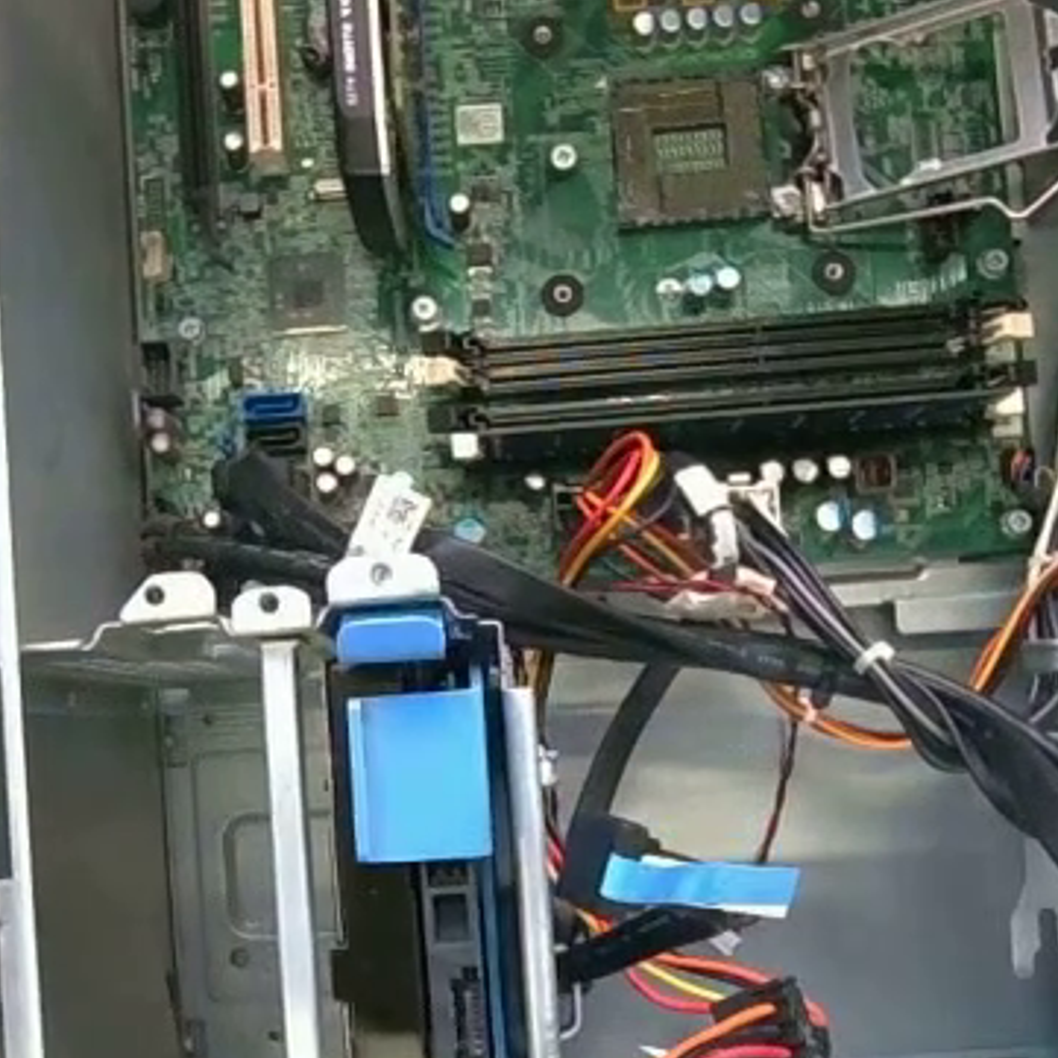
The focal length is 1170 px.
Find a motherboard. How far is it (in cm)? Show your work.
Location: (473, 221)
Endpoints: (136, 269), (1021, 269)
Size in the image = 1021 - 136 = 885 px
Real size: about 24.4 cm
Depth = focal length * real size / size in the image = 1170 * 24.4 / 885 = 32.3 cm
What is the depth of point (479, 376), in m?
0.31
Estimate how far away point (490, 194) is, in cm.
32.5
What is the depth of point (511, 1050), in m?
0.19
